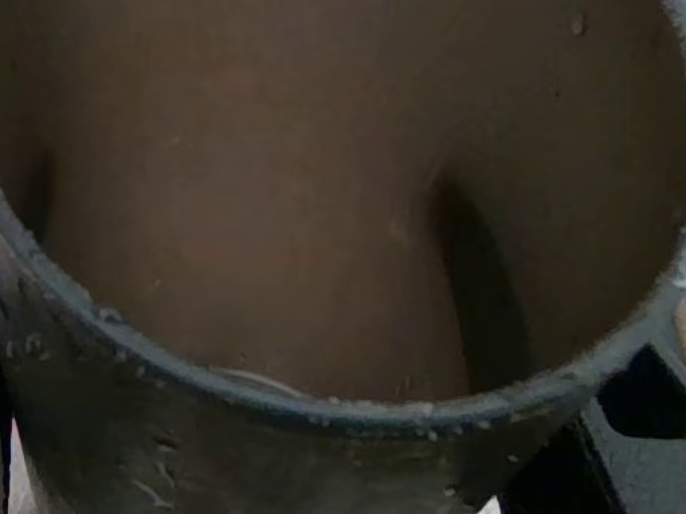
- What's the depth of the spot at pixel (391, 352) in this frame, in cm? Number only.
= 16.2
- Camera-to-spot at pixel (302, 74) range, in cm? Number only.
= 14.4
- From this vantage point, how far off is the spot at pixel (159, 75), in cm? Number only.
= 13.7
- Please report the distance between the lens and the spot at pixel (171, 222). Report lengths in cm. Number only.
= 16.2
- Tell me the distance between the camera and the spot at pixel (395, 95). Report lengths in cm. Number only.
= 14.1
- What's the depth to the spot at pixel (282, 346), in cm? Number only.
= 18.5
